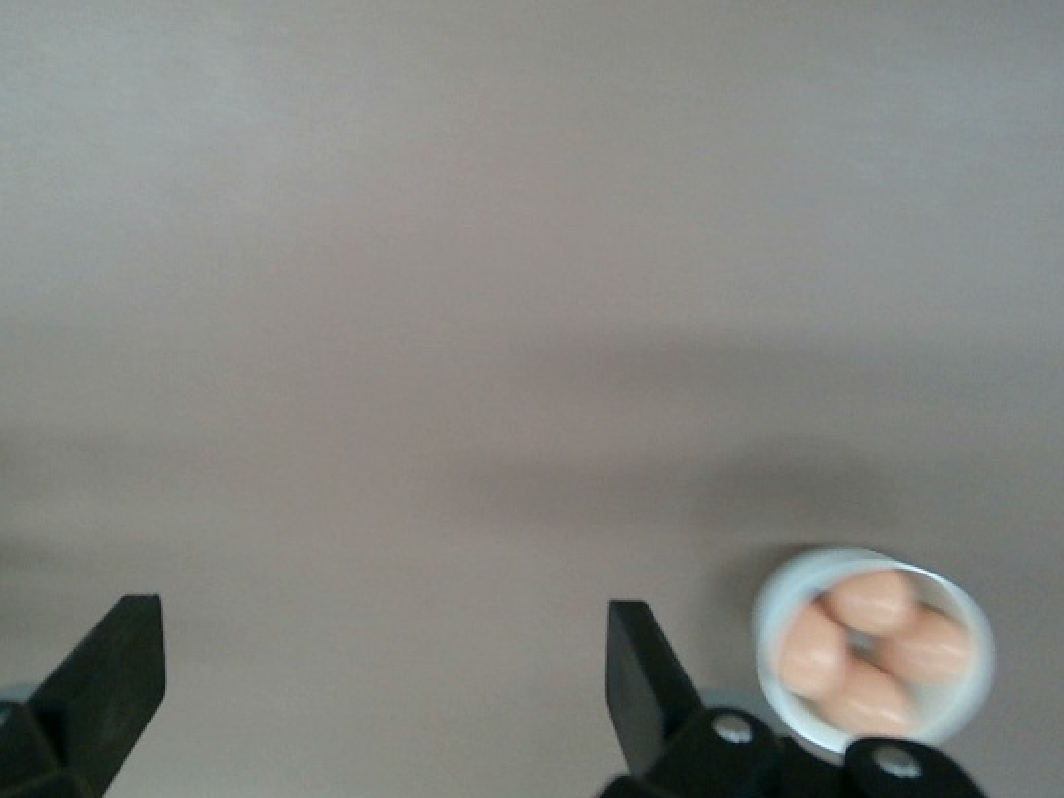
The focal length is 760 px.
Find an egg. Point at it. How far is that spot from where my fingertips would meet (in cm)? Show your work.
Where the fingertips would meet: at (391, 616), depth ≈ 16.4 cm
Egg: at (874, 602), depth ≈ 40.9 cm
Ahead = object depth - fingertip depth = 40.9 - 16.4 = 24.5 cm
Right of the fingertips ≈ 24.6 cm
Down from the fingertips ≈ 8.3 cm
Distance = √(ahead² + right² + down²) = √(24.5² + 24.6² + 8.3²) = 35.7 cm
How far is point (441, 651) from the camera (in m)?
0.479
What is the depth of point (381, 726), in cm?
49.0
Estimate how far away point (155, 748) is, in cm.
50.2
